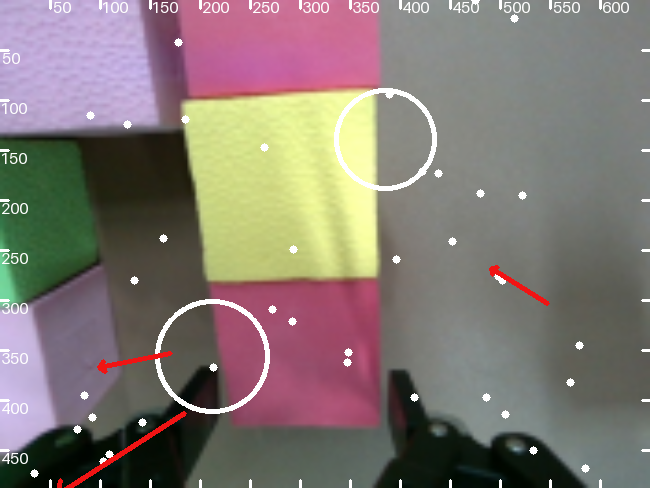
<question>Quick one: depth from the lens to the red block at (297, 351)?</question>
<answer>0.144 meters.</answer>
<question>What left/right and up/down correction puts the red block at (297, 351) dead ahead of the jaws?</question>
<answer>0.001 meters left and 0.026 meters up.</answer>
